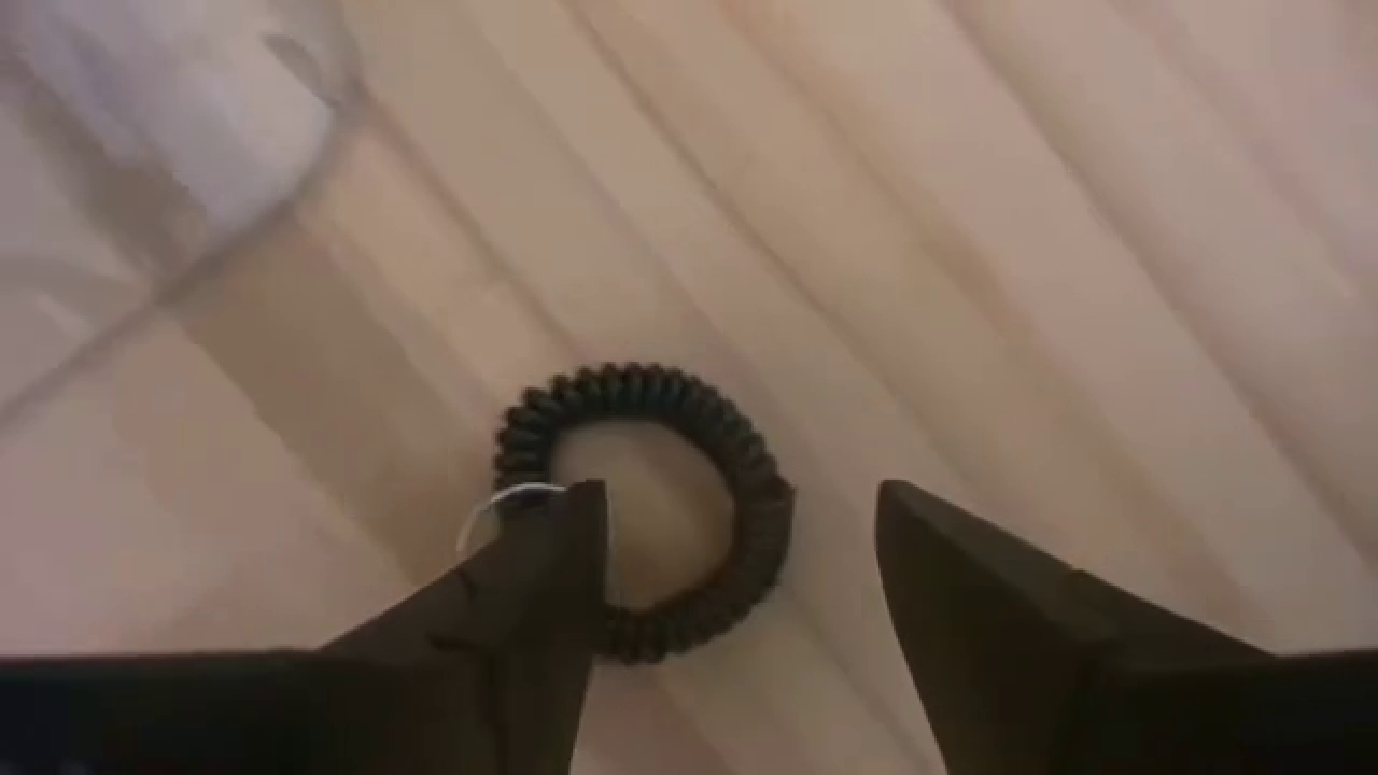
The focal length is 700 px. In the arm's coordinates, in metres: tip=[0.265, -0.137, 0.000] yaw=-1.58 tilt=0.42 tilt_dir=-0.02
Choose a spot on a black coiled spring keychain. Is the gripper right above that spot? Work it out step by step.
Black coiled spring keychain: at (644, 506)
Spot straight below the gripper: (738, 497)
Gap right in the picture ~ -0.017 m
Gap up in the picture ~ -0.002 m
Picture right, in the arm's axes = (cos(yaw), sin(yaw)) = (cos(-1.58), sin(-1.58)) = (-0.009, -1.000)
Picture up, in the arm's axes = (-sin(yaw), cos(yaw)) = (1.000, -0.009)
Move = gap right * picture right + gap up * picture up = -0.017 * (-0.009, -1.000) + (-0.002) * (1.000, -0.009) = (-0.002, 0.017) m
Target = tip + move = (0.265, -0.137) + (-0.002, 0.017) = (0.263, -0.120) m
Distance to move = sqrt((-0.002)**2 + 0.017**2) = 0.017 m
Lined up (within 0.02 m)? 0.017 < 0.02, so yes
